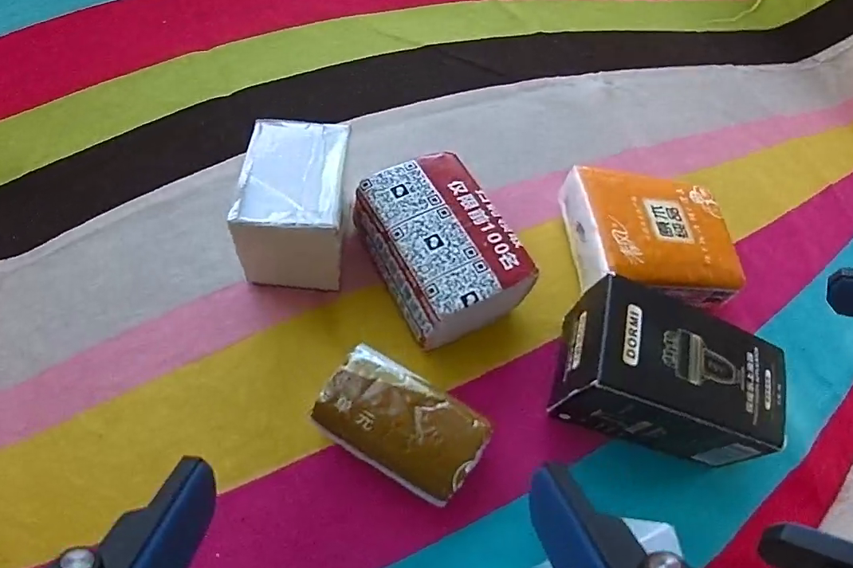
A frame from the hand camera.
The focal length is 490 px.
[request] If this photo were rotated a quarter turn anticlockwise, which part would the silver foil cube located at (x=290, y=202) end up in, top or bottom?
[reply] bottom
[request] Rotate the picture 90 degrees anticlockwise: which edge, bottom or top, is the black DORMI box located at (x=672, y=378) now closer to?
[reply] top
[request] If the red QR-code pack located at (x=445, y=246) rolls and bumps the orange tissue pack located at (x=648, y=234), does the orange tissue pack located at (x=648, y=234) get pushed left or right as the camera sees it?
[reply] right
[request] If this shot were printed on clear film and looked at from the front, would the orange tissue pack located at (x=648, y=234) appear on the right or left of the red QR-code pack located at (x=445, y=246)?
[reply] right
